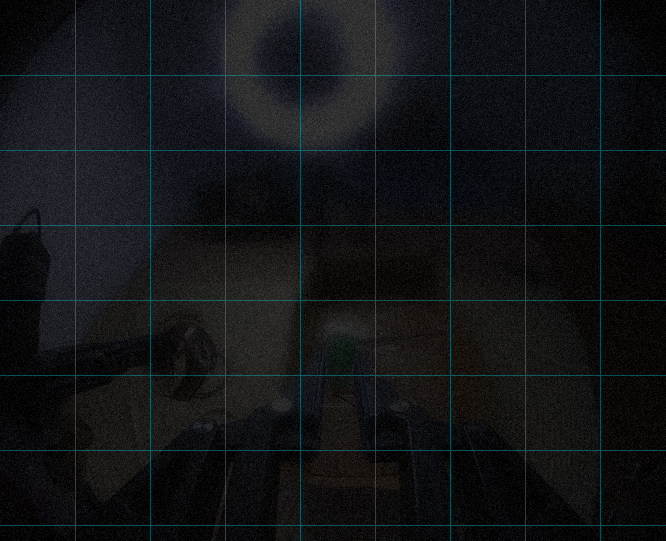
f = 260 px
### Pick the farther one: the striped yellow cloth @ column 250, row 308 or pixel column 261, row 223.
pixel column 261, row 223

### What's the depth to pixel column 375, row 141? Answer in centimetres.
approximately 98.9 cm

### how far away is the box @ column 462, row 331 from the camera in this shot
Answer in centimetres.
approximately 24.3 cm

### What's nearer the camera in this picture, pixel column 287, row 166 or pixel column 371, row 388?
pixel column 371, row 388

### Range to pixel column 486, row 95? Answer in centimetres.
approximately 96.9 cm

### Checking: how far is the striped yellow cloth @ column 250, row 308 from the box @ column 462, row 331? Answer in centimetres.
approximately 30.7 cm

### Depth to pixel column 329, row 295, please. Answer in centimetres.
approximately 36.8 cm

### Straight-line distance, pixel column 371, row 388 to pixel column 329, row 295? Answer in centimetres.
approximately 28.2 cm

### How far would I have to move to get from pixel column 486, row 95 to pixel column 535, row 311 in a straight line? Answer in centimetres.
approximately 146.5 cm

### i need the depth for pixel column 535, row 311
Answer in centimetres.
approximately 29.3 cm

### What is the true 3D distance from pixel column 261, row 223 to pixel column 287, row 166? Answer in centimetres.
approximately 66.9 cm

